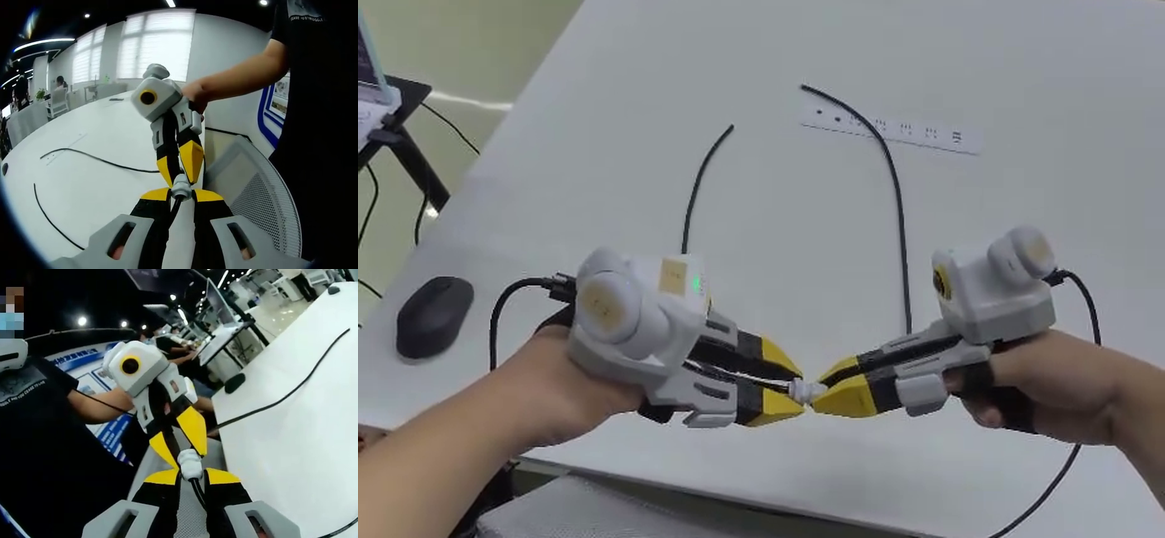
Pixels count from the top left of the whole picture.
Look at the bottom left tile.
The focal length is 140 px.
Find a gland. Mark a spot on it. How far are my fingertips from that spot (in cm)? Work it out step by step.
Where the fingertips would meet: at (191, 466), depth ≈ 12.5 cm
Gland: at (191, 466), depth ≈ 11.1 cm
Forward = object depth − fingertip depth = 11.1 − 12.5 = -1.4 cm
Right of the fingertips ≈ 0.0 cm
Down from the fingertips ≈ -0.7 cm
Distance = √(forward² + right² + down²) = √((-1.4)² + 0.0² + (-0.7)²) = 1.6 cm
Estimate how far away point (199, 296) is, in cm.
425.0
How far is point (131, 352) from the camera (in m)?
0.152
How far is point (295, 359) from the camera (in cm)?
31.4
